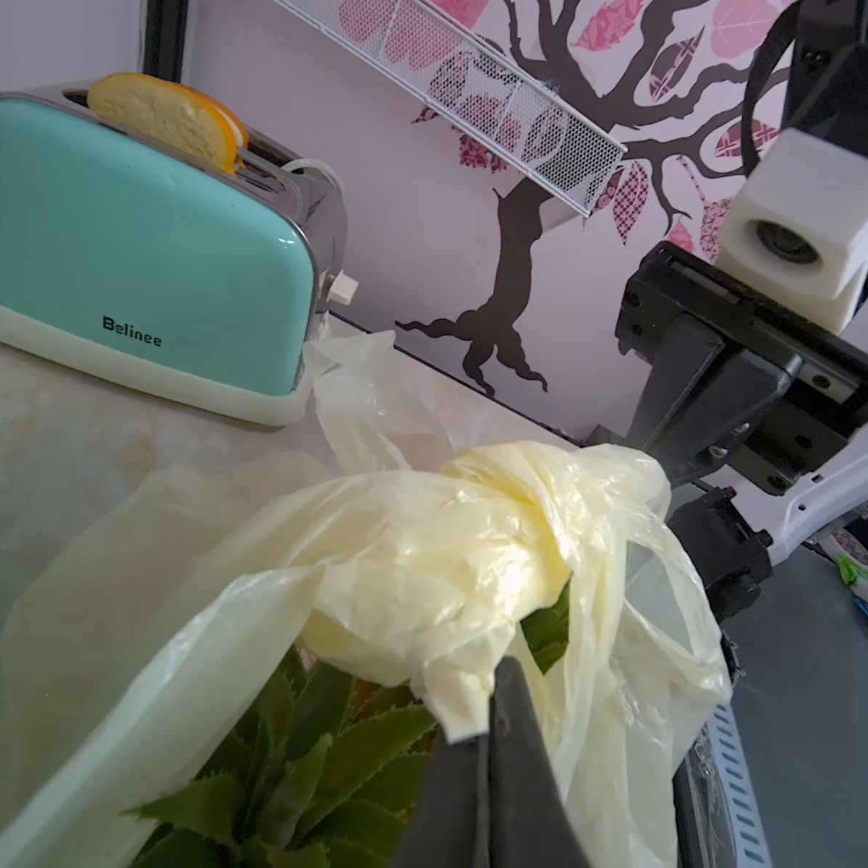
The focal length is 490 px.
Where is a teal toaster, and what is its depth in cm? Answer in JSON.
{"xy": [155, 269], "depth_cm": 37.0}
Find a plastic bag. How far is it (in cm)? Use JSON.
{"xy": [391, 562], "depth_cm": 9.4}
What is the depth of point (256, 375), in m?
0.427
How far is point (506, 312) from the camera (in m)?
0.708
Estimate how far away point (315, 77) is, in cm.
60.2
